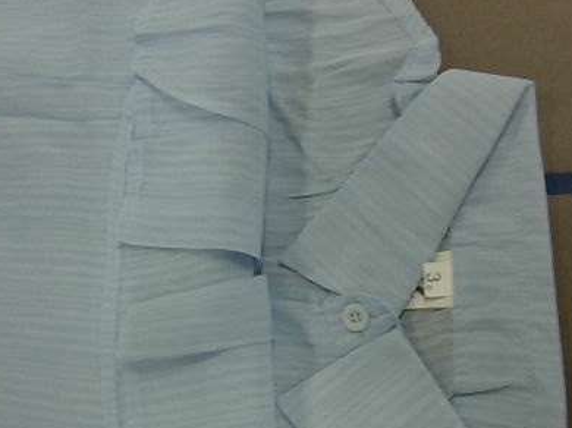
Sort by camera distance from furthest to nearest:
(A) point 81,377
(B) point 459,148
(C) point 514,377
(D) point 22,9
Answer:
(D) point 22,9, (A) point 81,377, (B) point 459,148, (C) point 514,377

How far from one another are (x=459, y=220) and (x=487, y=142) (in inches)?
1.43

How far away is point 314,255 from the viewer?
31.3 centimetres

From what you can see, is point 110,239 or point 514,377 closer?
point 514,377

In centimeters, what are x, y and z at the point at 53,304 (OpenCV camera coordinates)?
(-12.0, 4.6, 34.4)

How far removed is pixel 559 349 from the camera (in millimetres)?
274

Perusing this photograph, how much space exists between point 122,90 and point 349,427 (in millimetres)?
218

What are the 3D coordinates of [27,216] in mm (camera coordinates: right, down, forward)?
(-140, 1, 365)

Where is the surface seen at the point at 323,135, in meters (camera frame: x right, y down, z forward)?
(0.018, -0.038, 0.334)

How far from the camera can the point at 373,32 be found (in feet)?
1.125

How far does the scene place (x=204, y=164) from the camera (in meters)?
0.340

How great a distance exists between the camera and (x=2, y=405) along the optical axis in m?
0.334

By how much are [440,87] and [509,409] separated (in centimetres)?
14.6

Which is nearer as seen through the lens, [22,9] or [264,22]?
[264,22]

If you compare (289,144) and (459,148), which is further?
(289,144)

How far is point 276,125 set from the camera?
13.54 inches

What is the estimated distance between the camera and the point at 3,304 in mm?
353

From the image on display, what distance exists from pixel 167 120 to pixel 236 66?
46 millimetres

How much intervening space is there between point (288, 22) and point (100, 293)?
170mm

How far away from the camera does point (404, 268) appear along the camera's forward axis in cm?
30.0

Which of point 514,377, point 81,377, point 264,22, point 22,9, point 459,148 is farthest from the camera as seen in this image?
point 22,9

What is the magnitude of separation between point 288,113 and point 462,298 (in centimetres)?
12.6

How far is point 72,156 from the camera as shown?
1.208 ft
